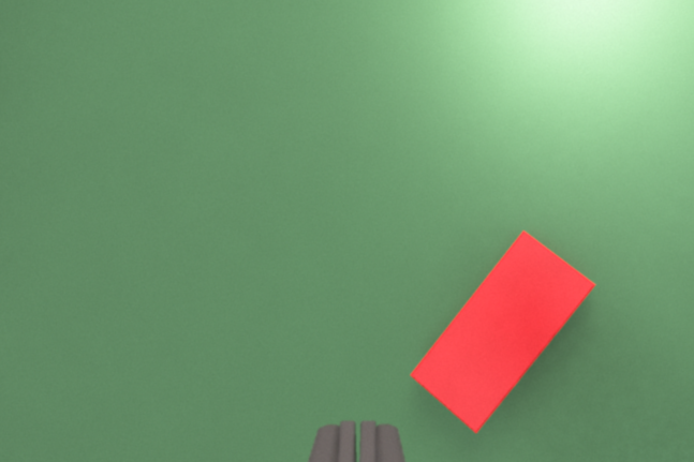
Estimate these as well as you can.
- Along the gripper's pointing direction, would the block lie beyond a 30 cm advance? Yes or no?
- no
- Relative to the gripper, how far over to the left or right is the block?
- right by 7.3 cm
- hand lined up w/ point 252,97 to within 5 cm? Yes or no?
- no
- Would the gripper have to move left or right to meet point 668,402?
- right
- To grab point 44,272, do I steer left or right?
- left
